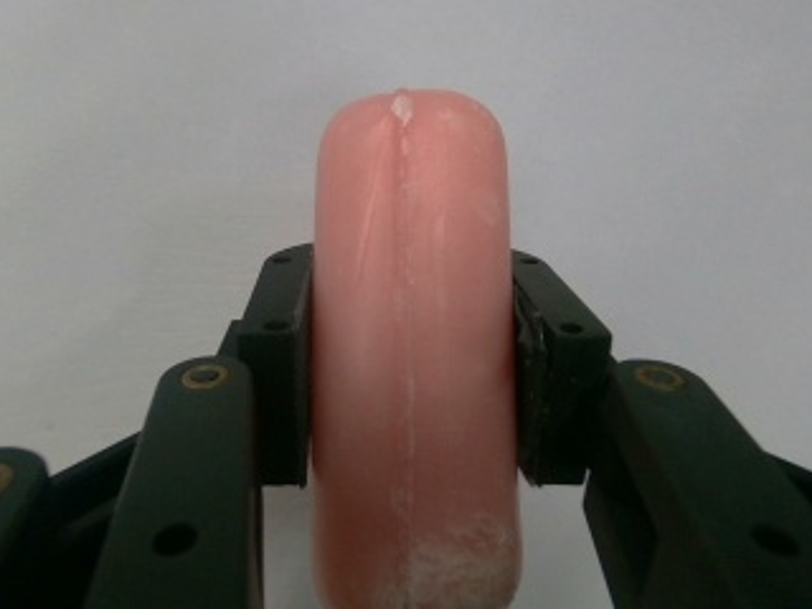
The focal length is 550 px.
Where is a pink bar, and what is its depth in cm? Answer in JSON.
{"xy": [414, 526], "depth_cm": 6.7}
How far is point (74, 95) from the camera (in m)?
0.138
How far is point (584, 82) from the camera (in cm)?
14.9
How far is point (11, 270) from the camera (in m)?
0.130
